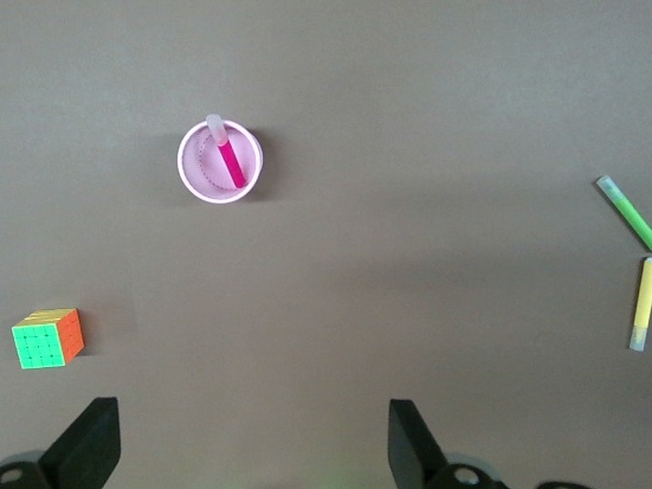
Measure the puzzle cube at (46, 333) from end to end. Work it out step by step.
Real size ≈ 7.8 cm
Edges: (43, 311), (53, 367)
Size in pixels = √((53 − 43)² + (367 − 311)²) = 57 px
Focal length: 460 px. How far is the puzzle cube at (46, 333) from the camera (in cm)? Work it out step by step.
Distance = focal length × real size ÷ size in pixels = 460 × 7.8 ÷ 57 = 62.9 cm
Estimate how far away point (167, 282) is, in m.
0.627
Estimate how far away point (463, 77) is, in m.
0.560
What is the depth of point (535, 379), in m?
0.647
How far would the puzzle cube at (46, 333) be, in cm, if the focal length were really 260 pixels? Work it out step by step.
Distance = focal length × real size ÷ size in pixels = 260 × 7.8 ÷ 57 = 35.6 cm
